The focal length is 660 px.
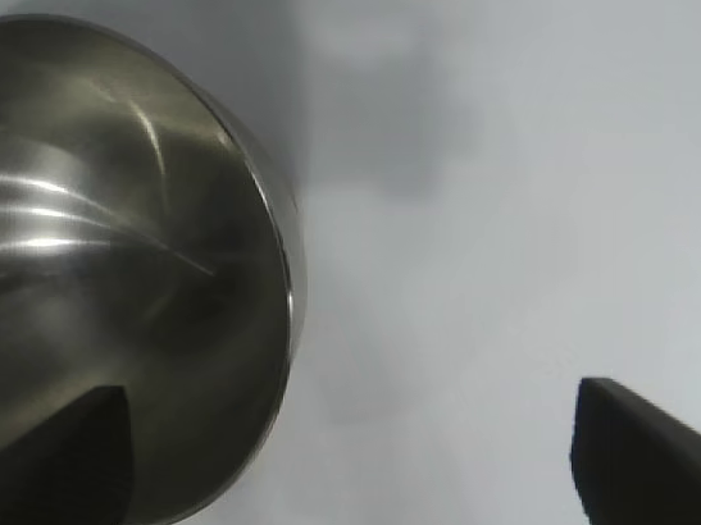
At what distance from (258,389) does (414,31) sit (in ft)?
0.540

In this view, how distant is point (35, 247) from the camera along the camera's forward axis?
1.023 feet

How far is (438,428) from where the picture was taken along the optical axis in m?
0.295

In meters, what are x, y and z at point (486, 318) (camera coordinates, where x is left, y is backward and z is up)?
(-0.058, -0.284, -0.024)

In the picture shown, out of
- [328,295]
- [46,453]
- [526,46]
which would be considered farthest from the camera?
[328,295]

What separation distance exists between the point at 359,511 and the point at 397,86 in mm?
195

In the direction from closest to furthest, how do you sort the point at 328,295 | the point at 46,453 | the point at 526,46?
the point at 46,453
the point at 526,46
the point at 328,295

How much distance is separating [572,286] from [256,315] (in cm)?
13.9

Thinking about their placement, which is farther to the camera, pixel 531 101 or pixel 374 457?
pixel 374 457

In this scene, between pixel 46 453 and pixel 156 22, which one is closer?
pixel 46 453

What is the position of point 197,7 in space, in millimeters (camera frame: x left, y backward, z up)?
(70, -302, 117)

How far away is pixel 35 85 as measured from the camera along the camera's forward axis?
0.858 feet

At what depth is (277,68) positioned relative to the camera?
29.6 centimetres

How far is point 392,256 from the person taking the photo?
291 millimetres

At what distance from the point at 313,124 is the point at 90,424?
0.211 meters

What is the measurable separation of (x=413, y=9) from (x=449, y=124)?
5.0cm

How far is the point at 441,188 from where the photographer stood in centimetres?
28.2

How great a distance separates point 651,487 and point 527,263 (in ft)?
0.610

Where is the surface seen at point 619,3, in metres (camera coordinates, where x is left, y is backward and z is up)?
(-0.103, -0.257, 0.100)

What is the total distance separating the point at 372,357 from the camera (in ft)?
0.982

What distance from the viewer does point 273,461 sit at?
31.8cm

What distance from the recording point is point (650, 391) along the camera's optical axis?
27.0cm
